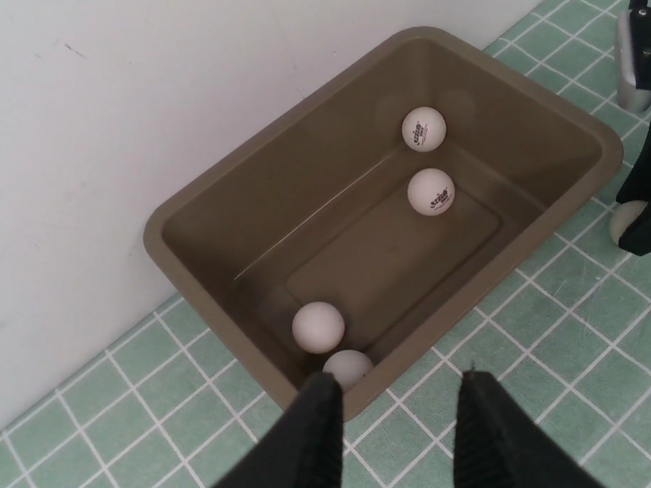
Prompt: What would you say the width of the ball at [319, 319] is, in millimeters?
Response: 39

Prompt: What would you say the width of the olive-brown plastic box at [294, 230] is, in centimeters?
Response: 30.3

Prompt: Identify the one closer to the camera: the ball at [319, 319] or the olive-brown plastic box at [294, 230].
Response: ball

